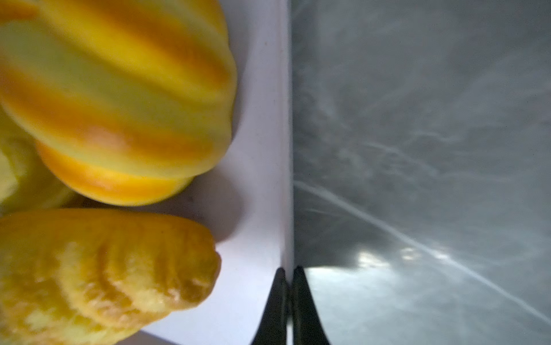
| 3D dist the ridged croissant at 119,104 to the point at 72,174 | 3.0 centimetres. |
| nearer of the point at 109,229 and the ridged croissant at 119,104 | The ridged croissant at 119,104. |
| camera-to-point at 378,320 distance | 9.6 centimetres. |
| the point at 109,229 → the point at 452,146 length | 13.2 centimetres. |
